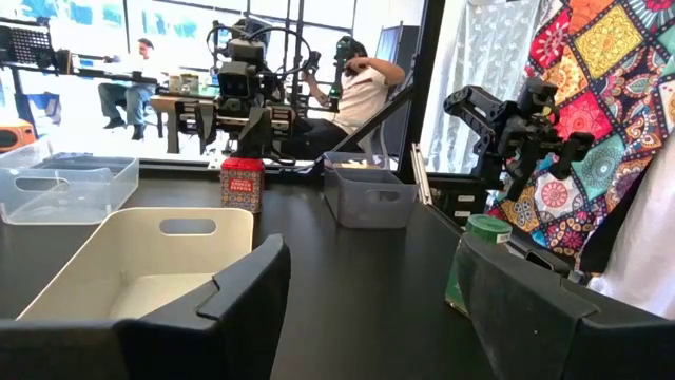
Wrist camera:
Measured left/right from the fingertips, the green-lidded jar at (488,227) sits 14.4 cm to the right.
Measured along the approach axis, the fingertips are short of the green-lidded jar at (488,227) by 22.7 cm.
